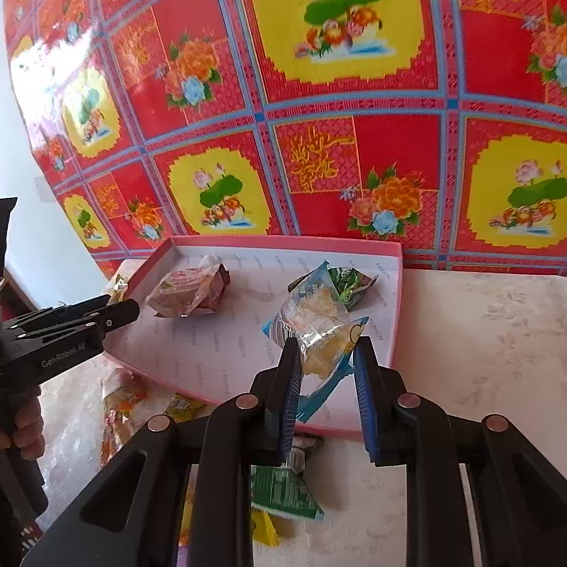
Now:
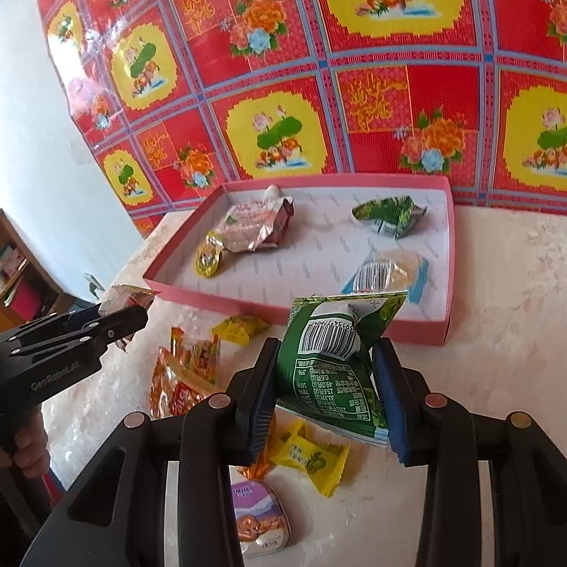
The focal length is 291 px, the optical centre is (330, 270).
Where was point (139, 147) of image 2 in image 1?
[93, 194]
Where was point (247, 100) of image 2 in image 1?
[186, 155]
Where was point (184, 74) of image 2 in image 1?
[126, 124]
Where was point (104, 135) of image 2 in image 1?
[62, 178]
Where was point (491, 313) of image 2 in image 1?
hidden
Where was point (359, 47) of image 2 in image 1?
[299, 96]
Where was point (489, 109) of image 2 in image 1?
[451, 164]
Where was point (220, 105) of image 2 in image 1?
[161, 159]
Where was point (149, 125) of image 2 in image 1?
[99, 174]
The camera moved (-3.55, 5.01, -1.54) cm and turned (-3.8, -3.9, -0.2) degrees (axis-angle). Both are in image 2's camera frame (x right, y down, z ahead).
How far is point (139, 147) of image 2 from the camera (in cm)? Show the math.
Same point in image 1: (93, 194)
Lens distortion: too large to triangulate
Estimated depth ≈ 32.1 cm
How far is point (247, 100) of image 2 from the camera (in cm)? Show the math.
Same point in image 1: (186, 155)
Lens distortion: too large to triangulate
Estimated depth ≈ 25.5 cm
